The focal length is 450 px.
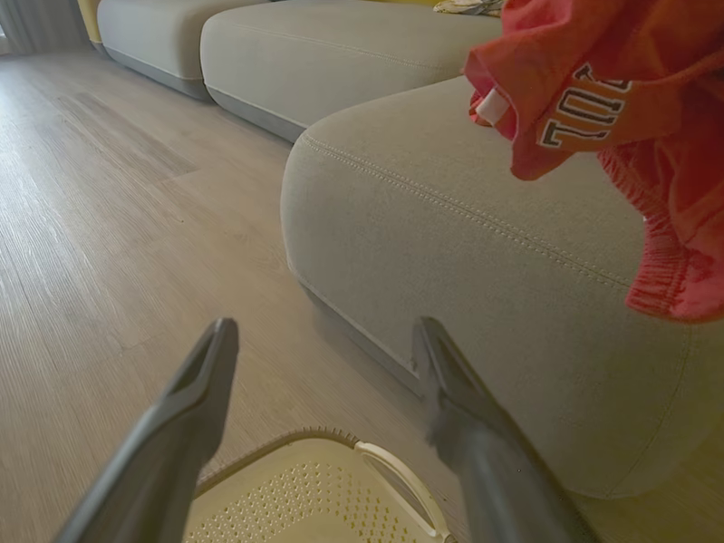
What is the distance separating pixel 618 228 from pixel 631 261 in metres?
0.03

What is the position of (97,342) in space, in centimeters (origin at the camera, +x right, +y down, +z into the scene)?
(-45.7, 12.2, 73.8)

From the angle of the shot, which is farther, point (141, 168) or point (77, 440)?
point (141, 168)

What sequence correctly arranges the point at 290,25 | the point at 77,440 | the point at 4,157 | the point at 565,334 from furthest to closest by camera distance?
the point at 4,157 > the point at 290,25 > the point at 77,440 > the point at 565,334

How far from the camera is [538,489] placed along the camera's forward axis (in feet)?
0.21

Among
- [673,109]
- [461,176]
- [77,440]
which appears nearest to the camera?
[673,109]

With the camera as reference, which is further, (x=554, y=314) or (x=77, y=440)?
(x=77, y=440)

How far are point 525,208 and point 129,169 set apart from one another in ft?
4.08

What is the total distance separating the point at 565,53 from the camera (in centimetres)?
15.3

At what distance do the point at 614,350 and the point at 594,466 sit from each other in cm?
13.0

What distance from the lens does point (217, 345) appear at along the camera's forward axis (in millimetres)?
91

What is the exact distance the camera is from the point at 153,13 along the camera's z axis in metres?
1.71

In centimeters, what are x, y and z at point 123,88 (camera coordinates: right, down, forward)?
(-109.0, -83.8, 196.9)

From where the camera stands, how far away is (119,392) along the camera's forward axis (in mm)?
658

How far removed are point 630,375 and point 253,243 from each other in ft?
2.59

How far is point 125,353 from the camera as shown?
721 millimetres

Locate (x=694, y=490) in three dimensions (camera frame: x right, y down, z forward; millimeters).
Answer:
(423, 279, 568)

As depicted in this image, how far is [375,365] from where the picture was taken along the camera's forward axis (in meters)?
0.71

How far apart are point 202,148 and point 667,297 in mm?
1440

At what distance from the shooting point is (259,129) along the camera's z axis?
1548 mm

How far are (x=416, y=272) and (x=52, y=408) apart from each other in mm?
580

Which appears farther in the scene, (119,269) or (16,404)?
(119,269)

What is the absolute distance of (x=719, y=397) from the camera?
369 millimetres
